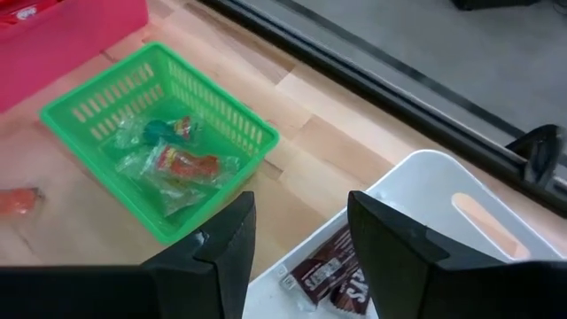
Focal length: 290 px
Operator: If the end effector travels 7 cm straight along where it's pointed, does it stop short of the green basket located at (159, 141)?
Robot: Yes
Operator: State the lateral offset of the green basket located at (159, 141) with respect to the gripper tips. Give it in cm.
Robot: Left: 11.9 cm
Operator: Does reaching the white bin located at (443, 177) mean moving the hand left or right?
Robot: Right
Operator: Going 20 cm along the direction the fingers point: short of the white bin located at (443, 177) still?
Robot: No
